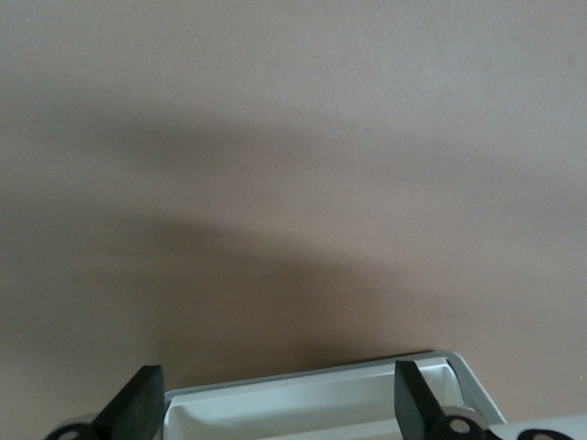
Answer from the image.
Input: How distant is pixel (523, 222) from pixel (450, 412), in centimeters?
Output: around 25.7 centimeters
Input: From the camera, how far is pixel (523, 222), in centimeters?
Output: around 32.9 centimeters
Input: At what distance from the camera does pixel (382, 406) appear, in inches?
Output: around 13.7 inches
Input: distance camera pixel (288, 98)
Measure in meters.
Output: around 0.295 meters
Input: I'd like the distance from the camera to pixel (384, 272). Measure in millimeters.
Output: around 340 millimeters
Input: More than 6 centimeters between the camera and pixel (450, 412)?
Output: yes
